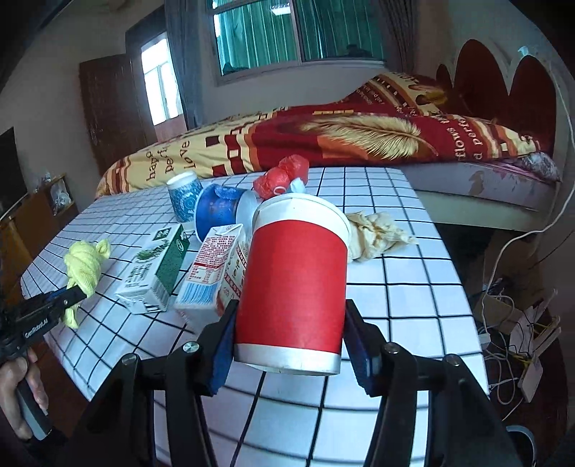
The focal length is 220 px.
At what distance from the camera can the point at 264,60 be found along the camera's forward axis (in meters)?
1.447

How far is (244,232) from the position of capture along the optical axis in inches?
8.58

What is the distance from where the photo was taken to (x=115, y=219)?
0.458 metres

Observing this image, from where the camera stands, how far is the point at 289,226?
0.104m

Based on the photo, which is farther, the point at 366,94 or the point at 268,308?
the point at 366,94

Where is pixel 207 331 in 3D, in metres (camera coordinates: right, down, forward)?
(-0.035, 0.035, 0.084)

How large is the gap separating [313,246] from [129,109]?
9.482ft

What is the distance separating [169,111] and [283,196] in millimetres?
3270

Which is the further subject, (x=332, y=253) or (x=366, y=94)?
(x=366, y=94)

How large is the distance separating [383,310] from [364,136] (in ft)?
1.395

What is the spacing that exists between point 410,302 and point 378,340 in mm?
114

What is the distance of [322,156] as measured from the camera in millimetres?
470

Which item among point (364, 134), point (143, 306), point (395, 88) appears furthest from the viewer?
point (395, 88)

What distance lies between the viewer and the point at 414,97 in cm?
85.8

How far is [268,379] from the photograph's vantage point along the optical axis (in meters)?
0.139

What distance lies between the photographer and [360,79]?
135.4 cm

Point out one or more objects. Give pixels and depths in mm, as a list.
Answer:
- red plastic bag [281,176]: 342 mm
- red paper cup [294,283]: 92 mm
- crumpled beige wrapper [373,233]: 205 mm

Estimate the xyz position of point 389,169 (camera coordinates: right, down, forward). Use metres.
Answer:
(0.217, -0.171, 0.423)
